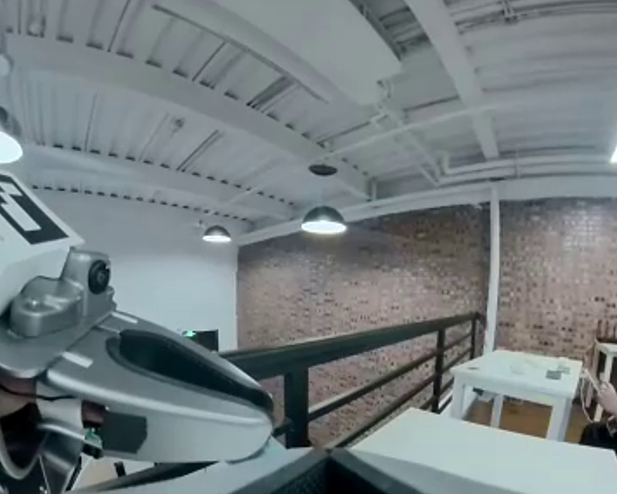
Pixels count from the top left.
<question>How big is the depth gap between point column 333, row 285 and point column 543, row 207? Answer in metres.</question>
<answer>1.82 m</answer>
<question>How big is the depth gap between point column 196, row 253 and point column 162, row 101? Answer in metres.</question>
<answer>3.38 m</answer>
<question>What's the straight distance from point column 333, row 285 over to point column 304, row 162? Answer in metres.</question>
<answer>2.08 m</answer>
<question>what's the real distance point column 418, row 378 to point column 196, row 253
Answer in metres.</question>
<answer>4.79 m</answer>
<question>What's the camera's distance to point column 418, row 378? Answer in metres.</question>
<answer>2.97 m</answer>
<question>how far away is point column 543, row 207 from point column 162, row 101
Answer in metres.</question>
<answer>3.96 m</answer>
<question>Looking at this photo, what's the depth of point column 136, row 137? Answer in metres.</question>
<answer>2.91 m</answer>
<question>Point column 304, row 162 is how far from the camera? Answer in metres.</question>
<answer>3.04 m</answer>
